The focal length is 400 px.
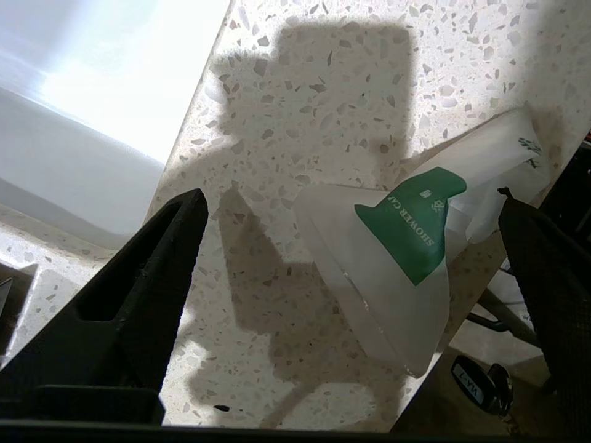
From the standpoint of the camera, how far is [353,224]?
129 mm

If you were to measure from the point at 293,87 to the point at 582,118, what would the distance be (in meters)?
0.100

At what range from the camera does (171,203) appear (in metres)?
0.119

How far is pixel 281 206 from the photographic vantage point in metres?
0.146

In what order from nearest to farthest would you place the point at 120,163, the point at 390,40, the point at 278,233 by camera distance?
the point at 390,40
the point at 278,233
the point at 120,163

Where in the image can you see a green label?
(418, 232)

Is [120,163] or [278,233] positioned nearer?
[278,233]

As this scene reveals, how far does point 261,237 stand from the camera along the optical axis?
149mm

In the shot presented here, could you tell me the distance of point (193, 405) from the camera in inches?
6.79

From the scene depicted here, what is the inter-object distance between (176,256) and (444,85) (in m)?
0.101

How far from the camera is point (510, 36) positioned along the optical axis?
0.413ft

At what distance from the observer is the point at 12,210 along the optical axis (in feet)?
0.543

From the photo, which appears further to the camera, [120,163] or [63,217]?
[120,163]

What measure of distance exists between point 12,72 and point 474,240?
0.281 m

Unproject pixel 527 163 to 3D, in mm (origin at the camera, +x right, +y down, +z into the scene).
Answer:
(76, -19, 127)

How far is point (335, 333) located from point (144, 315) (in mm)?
89

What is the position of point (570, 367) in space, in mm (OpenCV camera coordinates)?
(64, 34, 87)

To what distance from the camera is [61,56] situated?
252 millimetres
